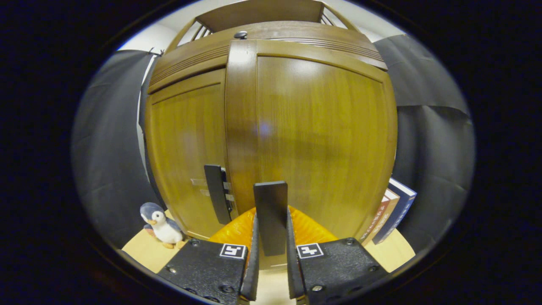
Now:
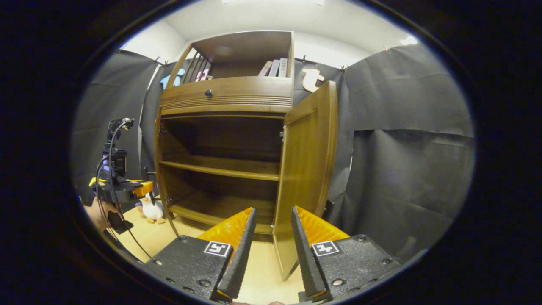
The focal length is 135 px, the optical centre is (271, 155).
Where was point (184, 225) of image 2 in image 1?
hidden
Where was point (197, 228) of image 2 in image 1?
hidden
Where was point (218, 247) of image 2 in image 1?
on the gripper
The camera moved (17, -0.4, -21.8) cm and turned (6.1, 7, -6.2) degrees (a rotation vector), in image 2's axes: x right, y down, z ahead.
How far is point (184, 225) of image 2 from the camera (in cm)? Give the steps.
Match in image 1: hidden, so can't triangulate
Depth by eye ≈ 54.0 cm
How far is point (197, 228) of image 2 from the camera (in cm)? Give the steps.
Match in image 1: hidden, so can't triangulate
Depth by eye ≈ 55.2 cm
